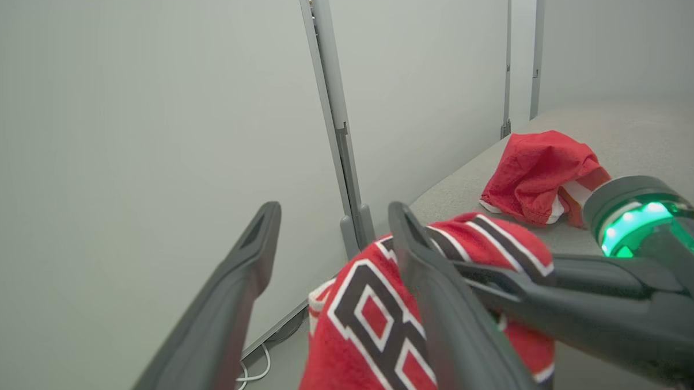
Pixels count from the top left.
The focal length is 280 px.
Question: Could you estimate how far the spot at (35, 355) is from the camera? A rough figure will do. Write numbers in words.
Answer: sixteen inches

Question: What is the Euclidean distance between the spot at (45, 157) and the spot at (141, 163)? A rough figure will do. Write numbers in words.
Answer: five inches

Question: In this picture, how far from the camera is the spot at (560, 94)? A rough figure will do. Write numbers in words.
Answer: forty-seven inches

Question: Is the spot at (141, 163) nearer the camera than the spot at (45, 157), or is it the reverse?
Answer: the spot at (45, 157)

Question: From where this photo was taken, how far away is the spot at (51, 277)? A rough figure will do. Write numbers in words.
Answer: sixteen inches

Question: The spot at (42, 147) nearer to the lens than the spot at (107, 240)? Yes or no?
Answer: yes

